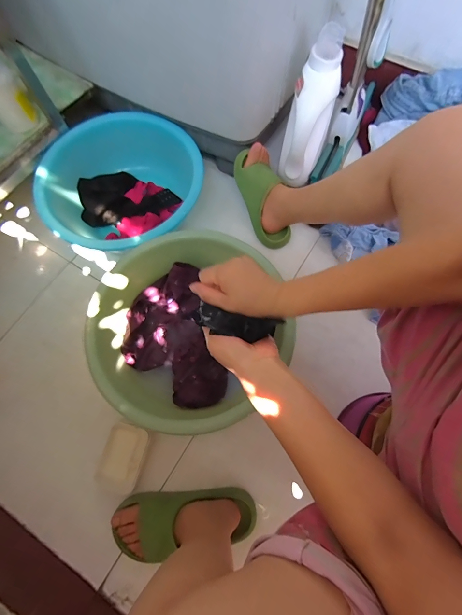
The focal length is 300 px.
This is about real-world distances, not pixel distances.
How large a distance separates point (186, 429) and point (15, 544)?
378 mm

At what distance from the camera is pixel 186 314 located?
66.3 cm

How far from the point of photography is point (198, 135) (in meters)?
0.711

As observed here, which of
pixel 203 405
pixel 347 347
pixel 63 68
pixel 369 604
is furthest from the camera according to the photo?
pixel 63 68

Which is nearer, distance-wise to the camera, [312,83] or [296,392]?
[296,392]

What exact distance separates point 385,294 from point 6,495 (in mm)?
775

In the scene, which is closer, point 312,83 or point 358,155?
point 312,83

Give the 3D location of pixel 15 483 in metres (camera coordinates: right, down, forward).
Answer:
(-0.435, 0.356, 0.598)

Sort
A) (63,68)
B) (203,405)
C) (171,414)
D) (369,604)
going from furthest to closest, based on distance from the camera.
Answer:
(63,68), (203,405), (171,414), (369,604)

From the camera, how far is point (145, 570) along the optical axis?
57.4 centimetres

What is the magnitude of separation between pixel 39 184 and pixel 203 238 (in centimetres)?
41.2

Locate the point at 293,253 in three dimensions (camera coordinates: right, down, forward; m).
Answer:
(0.161, -0.139, 0.762)

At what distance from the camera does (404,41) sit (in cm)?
73.3

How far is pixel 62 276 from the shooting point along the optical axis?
752mm

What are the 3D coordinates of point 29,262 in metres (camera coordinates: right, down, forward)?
(-0.574, -0.127, 0.844)

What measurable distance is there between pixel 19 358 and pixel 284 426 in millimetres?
655

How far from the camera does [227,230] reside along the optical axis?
0.798 meters

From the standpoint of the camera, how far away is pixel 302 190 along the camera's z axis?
25.07 inches

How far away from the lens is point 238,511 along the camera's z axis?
540 millimetres

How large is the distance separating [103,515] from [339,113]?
39.91 inches

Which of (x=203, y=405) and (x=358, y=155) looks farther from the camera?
(x=358, y=155)

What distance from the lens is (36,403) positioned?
0.653 m

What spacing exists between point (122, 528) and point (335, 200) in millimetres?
716
